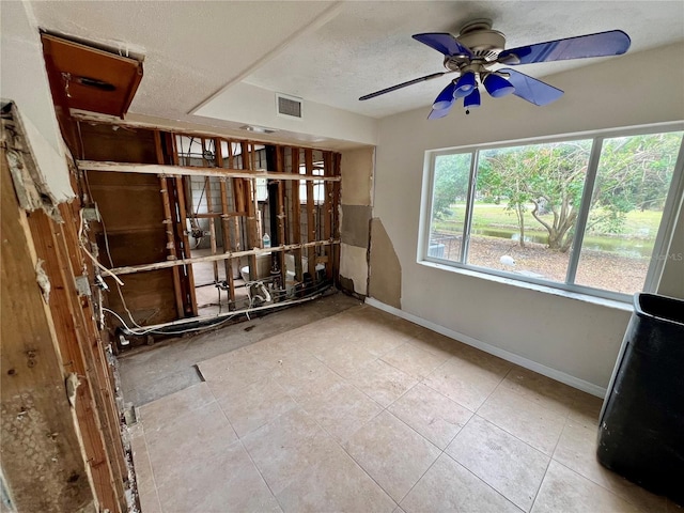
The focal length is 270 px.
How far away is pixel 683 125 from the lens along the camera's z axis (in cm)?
183

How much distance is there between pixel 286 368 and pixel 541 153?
3.05 metres

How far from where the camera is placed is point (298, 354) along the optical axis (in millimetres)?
2791

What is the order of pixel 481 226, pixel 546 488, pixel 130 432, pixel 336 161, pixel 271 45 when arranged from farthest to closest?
pixel 336 161, pixel 481 226, pixel 130 432, pixel 546 488, pixel 271 45

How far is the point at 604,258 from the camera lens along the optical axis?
225cm

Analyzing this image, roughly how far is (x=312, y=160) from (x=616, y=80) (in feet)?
10.3

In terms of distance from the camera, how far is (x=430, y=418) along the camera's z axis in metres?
2.03

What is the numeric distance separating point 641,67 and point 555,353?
87.5 inches

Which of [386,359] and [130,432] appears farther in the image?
[386,359]

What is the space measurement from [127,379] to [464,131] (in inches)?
154

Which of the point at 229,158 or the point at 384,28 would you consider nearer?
the point at 384,28

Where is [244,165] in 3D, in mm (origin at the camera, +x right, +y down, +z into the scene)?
(-1188, -1110, 3328)

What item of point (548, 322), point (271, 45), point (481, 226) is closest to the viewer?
point (271, 45)

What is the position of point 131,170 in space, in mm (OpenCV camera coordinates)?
(-1992, -816, 2600)

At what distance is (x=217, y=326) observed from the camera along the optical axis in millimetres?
3342

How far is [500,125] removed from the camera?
2555mm

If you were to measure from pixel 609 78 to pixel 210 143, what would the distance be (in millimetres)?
3807

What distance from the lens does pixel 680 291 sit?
182 centimetres

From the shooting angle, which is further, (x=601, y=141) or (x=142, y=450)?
(x=601, y=141)

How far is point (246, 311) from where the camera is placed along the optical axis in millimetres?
3523

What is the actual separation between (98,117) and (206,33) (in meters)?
1.97

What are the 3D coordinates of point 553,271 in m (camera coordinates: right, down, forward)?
(1.93, 0.14, 2.51)

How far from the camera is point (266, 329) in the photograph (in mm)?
3330
